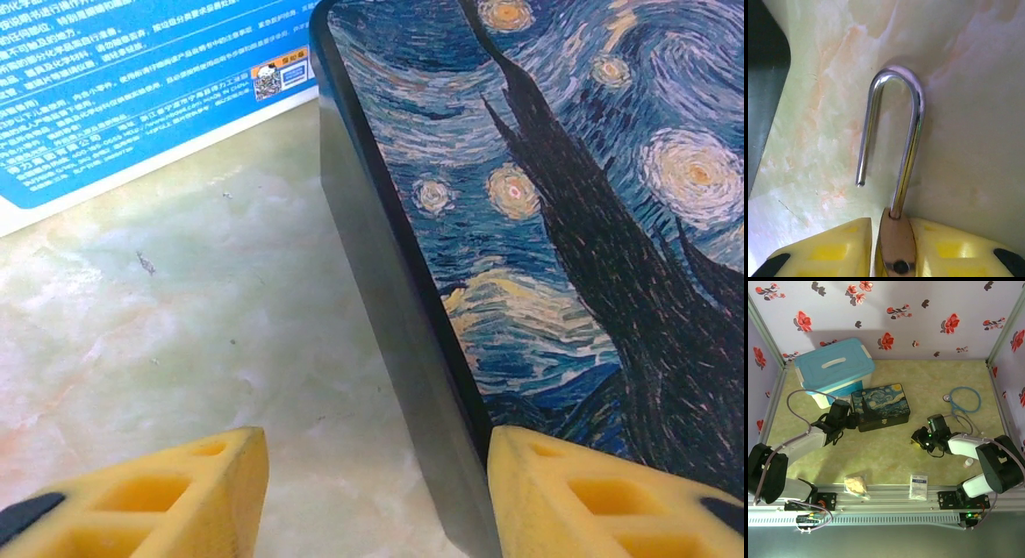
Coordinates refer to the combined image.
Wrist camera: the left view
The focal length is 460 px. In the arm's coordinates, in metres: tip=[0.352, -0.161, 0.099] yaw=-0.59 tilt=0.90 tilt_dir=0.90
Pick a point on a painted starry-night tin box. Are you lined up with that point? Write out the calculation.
Painted starry-night tin box: at (581, 233)
Spot straight below the gripper: (354, 439)
Gap right in the image ≈ 0.050 m
Gap up in the image ≈ 0.047 m
Image right, in the arm's axes = (cos(yaw), sin(yaw)) = (cos(-0.59), sin(-0.59)) = (0.831, -0.556)
Image up, in the arm's axes = (-sin(yaw), cos(yaw)) = (0.556, 0.831)
Move = gap right * image right + gap up * image up = 0.050 * (0.831, -0.556) + 0.047 * (0.556, 0.831) = (0.068, 0.011) m
Goal = tip + move = (0.352, -0.161) + (0.068, 0.011) = (0.420, -0.150) m
Distance to move = sqrt(0.068^2 + 0.011^2) = 0.069 m
Lined up (within 0.02 m)? 0.069 >= 0.02, so no
